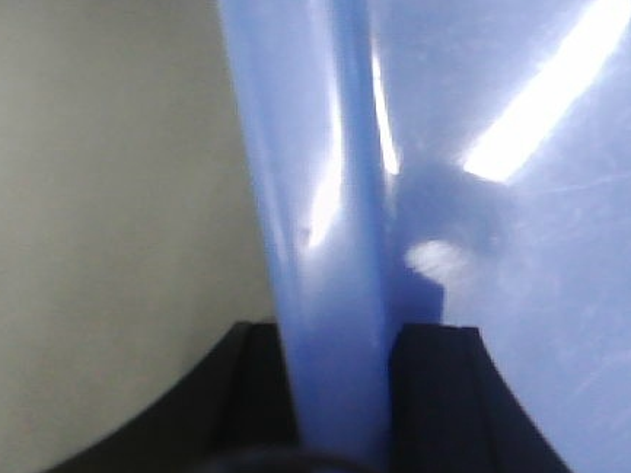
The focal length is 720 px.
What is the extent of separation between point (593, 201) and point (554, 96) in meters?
0.021

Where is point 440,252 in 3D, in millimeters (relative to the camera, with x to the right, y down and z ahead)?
(24, 3, 135)

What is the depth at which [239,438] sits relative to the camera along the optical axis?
84 mm

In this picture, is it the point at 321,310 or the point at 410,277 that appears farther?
the point at 410,277

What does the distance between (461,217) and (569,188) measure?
0.020 m

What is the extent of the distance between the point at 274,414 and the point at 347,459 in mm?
11

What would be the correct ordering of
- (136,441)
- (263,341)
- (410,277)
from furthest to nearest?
1. (410,277)
2. (263,341)
3. (136,441)

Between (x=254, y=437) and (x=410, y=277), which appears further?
(x=410, y=277)

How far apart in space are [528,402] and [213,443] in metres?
0.089

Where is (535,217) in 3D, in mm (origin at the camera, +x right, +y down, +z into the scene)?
(40, -3, 130)

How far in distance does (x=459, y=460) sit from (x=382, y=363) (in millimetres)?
22

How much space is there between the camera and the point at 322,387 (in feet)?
0.307

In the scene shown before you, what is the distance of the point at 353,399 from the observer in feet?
0.309

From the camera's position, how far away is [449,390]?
0.092 m

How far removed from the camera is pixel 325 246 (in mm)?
93

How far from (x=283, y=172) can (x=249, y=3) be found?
2.1cm

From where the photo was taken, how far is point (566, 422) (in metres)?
0.148

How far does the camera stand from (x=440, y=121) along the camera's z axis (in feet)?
0.411

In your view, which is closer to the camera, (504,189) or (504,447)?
(504,447)

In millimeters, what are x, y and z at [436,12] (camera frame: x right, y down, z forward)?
(20, -37, 118)

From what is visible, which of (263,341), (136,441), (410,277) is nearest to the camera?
(136,441)

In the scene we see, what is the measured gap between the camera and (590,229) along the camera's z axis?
0.130 meters

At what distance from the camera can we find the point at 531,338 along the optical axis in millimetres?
139
